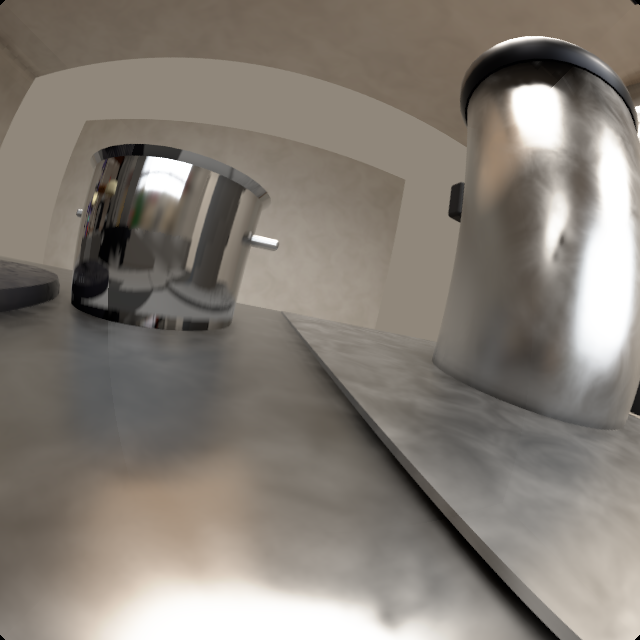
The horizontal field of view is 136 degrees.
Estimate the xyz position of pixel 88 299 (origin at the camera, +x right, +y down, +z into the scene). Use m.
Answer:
(-0.259, -0.023, 0.224)

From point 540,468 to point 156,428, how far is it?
0.201 meters

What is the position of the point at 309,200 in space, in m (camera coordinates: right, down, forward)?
(-0.167, -1.897, 4.007)

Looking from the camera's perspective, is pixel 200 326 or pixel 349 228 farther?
pixel 349 228

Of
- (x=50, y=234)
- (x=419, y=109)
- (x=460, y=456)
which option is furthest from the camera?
(x=50, y=234)

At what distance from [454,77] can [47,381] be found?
3.075 m

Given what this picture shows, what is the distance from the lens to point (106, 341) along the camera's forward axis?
0.176 metres

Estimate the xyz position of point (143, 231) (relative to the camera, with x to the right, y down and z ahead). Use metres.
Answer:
(-0.180, -0.090, 0.225)

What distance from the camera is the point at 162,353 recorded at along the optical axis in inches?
7.61

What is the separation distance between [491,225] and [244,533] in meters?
0.362

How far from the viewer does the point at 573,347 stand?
0.182 metres

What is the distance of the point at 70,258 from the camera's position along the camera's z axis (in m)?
3.134

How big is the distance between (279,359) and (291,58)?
3101mm

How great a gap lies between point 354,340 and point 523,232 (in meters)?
0.297

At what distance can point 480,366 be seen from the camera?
264 mm

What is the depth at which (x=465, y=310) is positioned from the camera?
305 mm

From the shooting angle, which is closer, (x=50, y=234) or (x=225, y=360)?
(x=225, y=360)

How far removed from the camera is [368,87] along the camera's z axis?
83.02 inches

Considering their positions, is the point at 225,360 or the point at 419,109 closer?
the point at 225,360

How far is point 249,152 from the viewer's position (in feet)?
11.964

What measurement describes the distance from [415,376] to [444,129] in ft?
11.512

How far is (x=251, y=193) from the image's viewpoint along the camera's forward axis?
1.007 ft

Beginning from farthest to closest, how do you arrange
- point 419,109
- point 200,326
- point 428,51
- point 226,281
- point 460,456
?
point 419,109
point 428,51
point 226,281
point 200,326
point 460,456
